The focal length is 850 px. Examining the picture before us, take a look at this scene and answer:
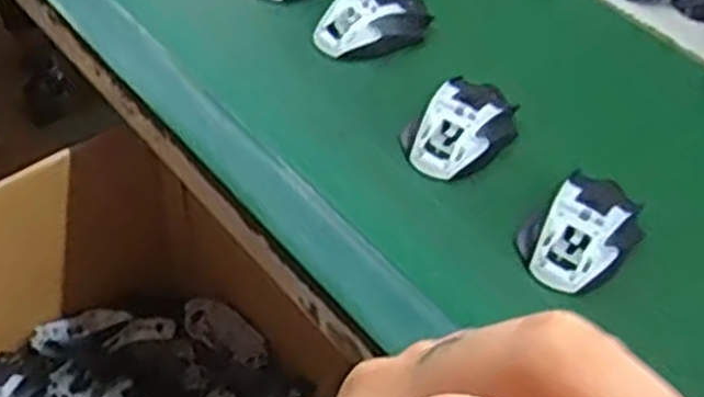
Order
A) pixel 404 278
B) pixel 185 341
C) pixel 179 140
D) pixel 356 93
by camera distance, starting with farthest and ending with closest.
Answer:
1. pixel 185 341
2. pixel 356 93
3. pixel 179 140
4. pixel 404 278

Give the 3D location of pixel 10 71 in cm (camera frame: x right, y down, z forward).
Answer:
(-65.2, -24.0, 160.7)

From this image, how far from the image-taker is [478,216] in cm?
66.6

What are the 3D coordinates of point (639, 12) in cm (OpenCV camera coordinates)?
(29.3, -18.9, 88.1)

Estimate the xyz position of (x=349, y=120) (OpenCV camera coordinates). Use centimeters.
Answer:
(-0.3, -6.7, 73.5)

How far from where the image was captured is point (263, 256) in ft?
2.158

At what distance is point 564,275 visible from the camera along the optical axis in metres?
0.621

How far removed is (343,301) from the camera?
1.901ft

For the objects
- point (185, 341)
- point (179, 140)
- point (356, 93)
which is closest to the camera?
point (179, 140)

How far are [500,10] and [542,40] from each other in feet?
0.198

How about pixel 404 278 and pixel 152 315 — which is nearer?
pixel 404 278

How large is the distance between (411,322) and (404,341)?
14 mm

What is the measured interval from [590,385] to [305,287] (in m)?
0.481

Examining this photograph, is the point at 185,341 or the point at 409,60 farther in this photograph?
the point at 185,341

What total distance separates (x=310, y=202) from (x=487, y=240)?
0.451 feet

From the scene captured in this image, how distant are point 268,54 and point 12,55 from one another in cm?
99.4

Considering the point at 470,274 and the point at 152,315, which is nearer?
the point at 470,274

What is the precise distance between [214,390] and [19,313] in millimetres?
244

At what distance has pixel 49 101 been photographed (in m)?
1.628

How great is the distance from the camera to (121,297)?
100.7 cm

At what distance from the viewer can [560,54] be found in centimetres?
95.4

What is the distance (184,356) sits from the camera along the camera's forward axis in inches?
39.53

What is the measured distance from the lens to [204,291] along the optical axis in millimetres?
1002
